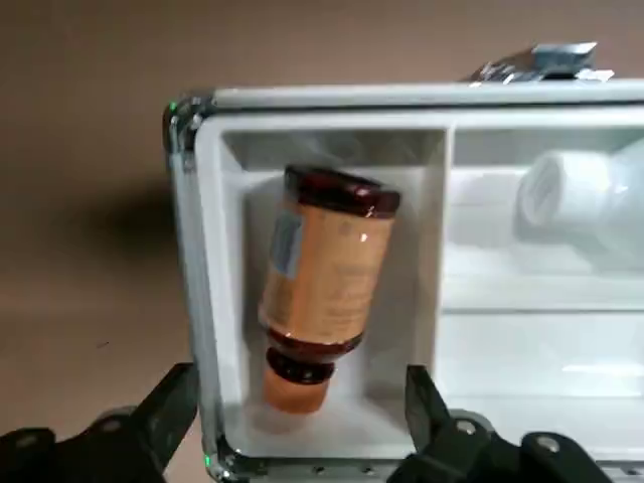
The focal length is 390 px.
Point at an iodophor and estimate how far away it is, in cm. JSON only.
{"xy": [328, 272], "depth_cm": 13.5}
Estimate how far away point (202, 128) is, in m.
0.127
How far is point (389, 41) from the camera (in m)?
0.225
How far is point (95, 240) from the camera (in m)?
0.264
